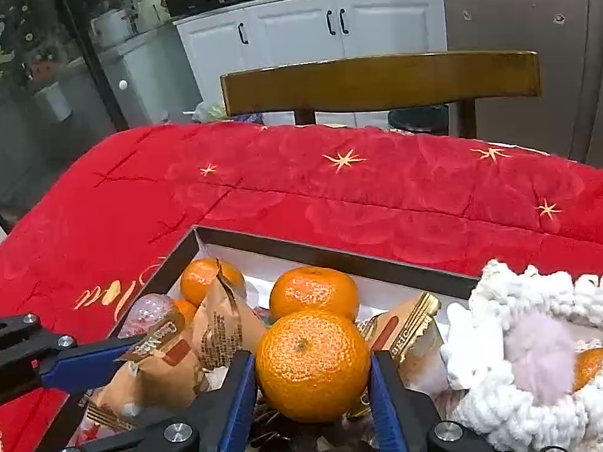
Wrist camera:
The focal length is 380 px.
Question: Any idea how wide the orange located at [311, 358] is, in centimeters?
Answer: 3.5

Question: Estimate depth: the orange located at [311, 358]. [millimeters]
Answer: 110

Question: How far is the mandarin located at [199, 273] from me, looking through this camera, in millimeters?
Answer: 204

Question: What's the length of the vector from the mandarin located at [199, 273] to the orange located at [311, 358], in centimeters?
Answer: 11.6

